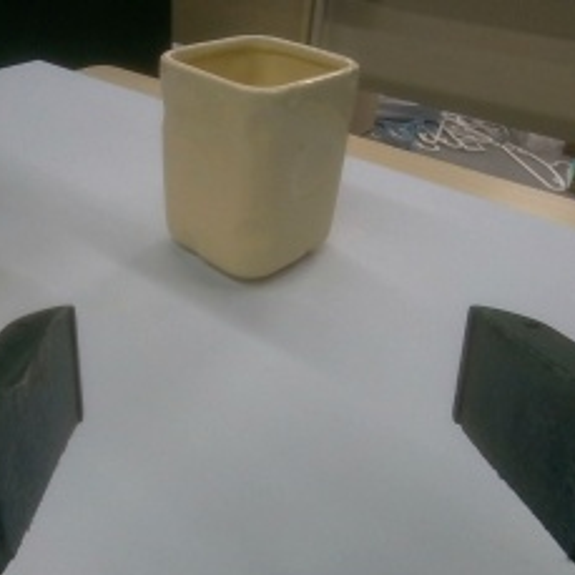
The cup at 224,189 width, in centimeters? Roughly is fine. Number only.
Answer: 10
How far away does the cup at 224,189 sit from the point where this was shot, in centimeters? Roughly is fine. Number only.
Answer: 28
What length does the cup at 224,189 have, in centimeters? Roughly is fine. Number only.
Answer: 14
